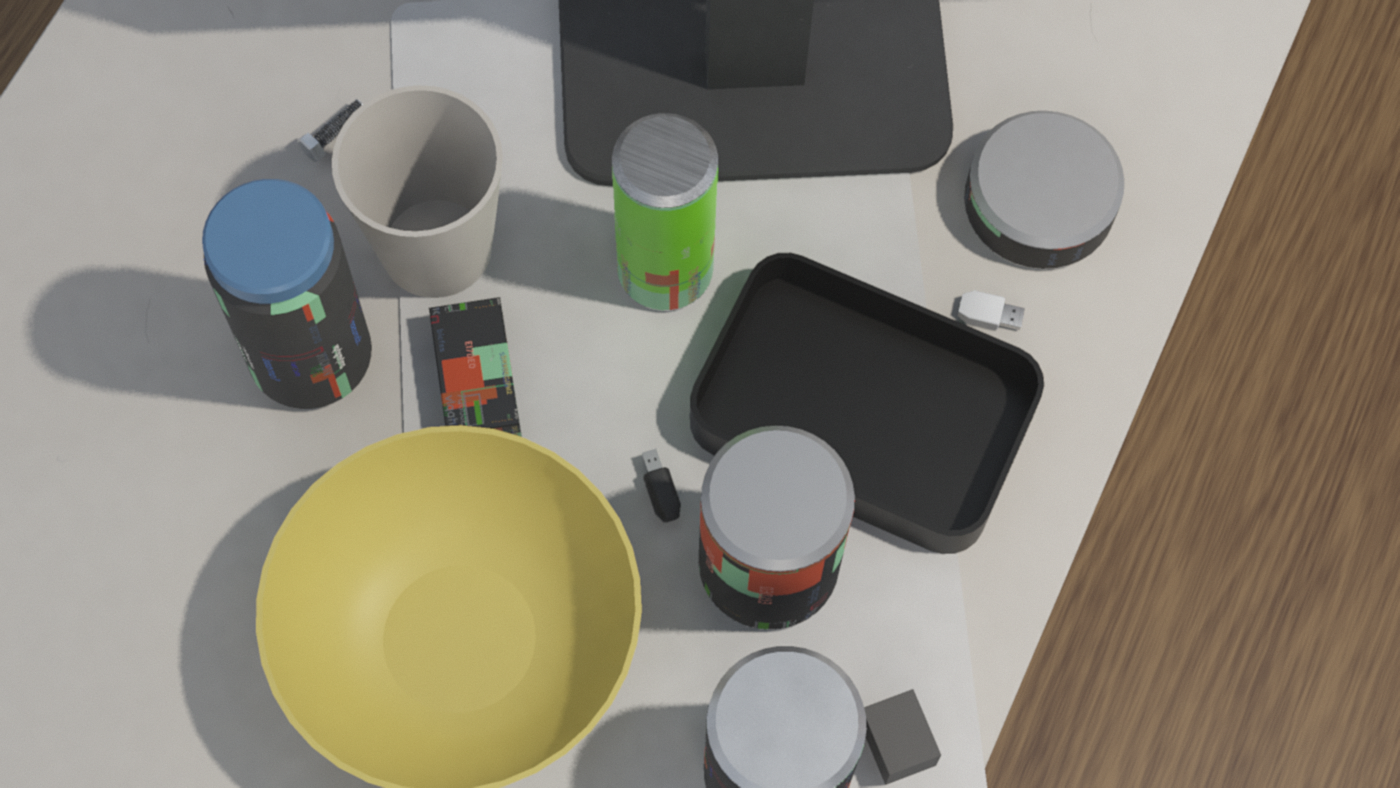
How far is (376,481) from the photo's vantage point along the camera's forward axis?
3.809 ft

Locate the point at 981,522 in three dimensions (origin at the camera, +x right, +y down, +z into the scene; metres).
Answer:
(0.145, 0.066, 1.170)

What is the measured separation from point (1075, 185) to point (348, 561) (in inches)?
17.37

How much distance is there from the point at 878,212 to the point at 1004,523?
19.3 centimetres

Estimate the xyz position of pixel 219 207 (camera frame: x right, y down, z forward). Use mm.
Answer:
(-233, -90, 1100)

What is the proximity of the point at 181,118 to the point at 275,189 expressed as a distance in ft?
0.696

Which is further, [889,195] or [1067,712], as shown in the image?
[1067,712]

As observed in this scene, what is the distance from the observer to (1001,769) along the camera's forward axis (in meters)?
1.826

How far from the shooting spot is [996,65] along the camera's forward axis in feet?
4.291

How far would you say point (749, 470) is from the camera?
43.06 inches

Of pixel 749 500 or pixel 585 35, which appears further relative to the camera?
pixel 585 35

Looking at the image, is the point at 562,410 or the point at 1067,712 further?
the point at 1067,712

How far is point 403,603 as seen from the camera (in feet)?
3.860

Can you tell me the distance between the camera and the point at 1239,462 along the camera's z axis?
192.7cm

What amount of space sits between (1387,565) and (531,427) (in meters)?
0.956

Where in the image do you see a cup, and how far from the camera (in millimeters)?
(422, 185), 1250 millimeters

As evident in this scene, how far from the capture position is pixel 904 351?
1.235 metres

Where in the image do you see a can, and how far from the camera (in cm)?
(773, 526), 108.3 cm

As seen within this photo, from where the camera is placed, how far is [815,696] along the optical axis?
1.053 meters
